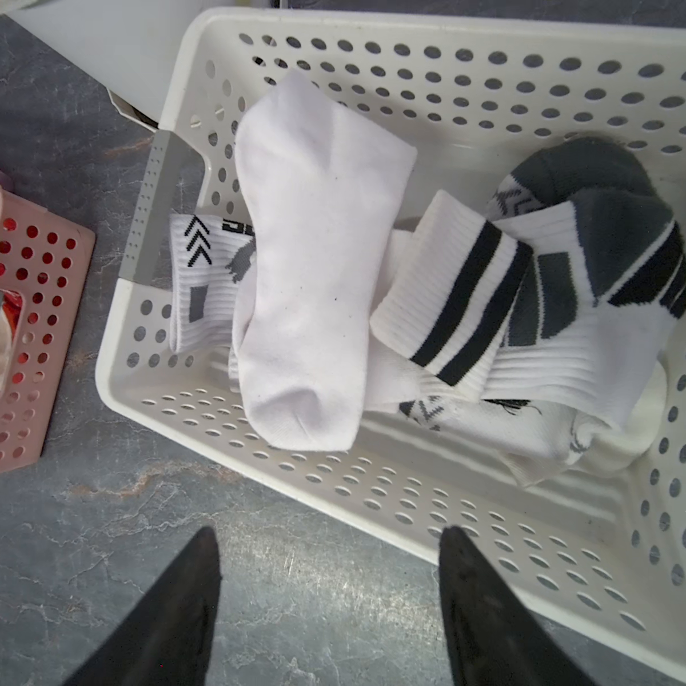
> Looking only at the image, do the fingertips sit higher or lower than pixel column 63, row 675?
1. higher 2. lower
1. higher
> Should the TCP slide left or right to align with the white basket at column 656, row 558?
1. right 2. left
1. right
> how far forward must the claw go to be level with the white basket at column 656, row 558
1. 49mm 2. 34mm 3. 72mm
1. 49mm
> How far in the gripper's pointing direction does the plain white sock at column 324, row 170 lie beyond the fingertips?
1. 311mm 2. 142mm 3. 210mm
2. 142mm
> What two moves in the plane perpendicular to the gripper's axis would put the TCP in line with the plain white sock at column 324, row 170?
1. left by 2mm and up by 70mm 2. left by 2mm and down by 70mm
1. left by 2mm and up by 70mm
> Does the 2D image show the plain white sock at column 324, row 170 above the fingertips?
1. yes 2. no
1. yes
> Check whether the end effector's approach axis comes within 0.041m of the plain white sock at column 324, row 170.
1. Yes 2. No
2. No
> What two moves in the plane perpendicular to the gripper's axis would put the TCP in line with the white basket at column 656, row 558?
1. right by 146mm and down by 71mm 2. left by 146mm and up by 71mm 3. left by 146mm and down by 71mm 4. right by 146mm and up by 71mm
1. right by 146mm and down by 71mm
